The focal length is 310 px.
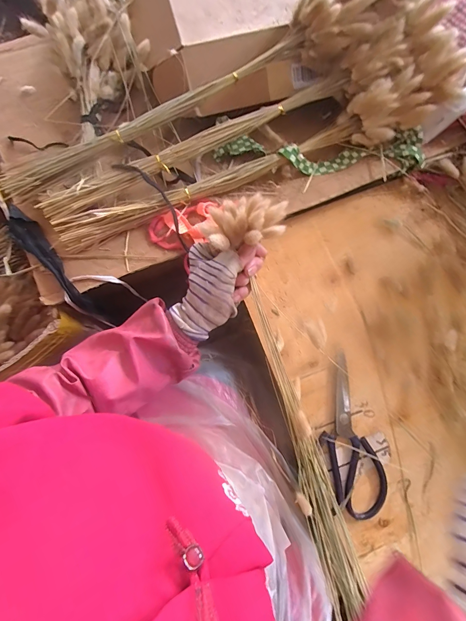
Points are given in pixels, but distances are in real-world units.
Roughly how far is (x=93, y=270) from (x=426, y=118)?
516 millimetres

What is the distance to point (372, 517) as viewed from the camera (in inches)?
15.14

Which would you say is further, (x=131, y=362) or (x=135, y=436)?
(x=131, y=362)

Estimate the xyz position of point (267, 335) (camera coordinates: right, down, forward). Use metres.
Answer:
(0.042, 0.030, 0.375)

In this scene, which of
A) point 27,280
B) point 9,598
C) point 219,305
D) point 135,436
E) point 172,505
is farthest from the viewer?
point 27,280

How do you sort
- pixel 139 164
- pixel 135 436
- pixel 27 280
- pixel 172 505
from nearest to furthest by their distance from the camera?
pixel 172 505 < pixel 135 436 < pixel 139 164 < pixel 27 280

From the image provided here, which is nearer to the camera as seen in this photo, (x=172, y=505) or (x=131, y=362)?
(x=172, y=505)

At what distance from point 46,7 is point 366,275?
1.880ft

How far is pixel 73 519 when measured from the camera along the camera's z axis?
0.19 m

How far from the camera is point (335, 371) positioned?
16.79 inches

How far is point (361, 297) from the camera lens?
44.7 cm

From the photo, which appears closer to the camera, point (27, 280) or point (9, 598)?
point (9, 598)

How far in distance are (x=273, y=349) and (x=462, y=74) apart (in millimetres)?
473

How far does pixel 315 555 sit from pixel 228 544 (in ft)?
0.79

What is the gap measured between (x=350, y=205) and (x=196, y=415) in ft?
1.27

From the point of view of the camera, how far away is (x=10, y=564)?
161mm

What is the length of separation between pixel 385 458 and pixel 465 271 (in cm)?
28.3

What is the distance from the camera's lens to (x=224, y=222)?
0.32 metres

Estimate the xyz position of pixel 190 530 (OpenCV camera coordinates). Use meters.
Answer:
(-0.027, 0.139, 0.196)

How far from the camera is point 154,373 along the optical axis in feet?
1.14

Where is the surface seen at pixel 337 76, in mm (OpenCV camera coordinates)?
(142, -319, 421)

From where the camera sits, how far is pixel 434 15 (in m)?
0.38

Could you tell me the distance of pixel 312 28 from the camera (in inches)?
15.01
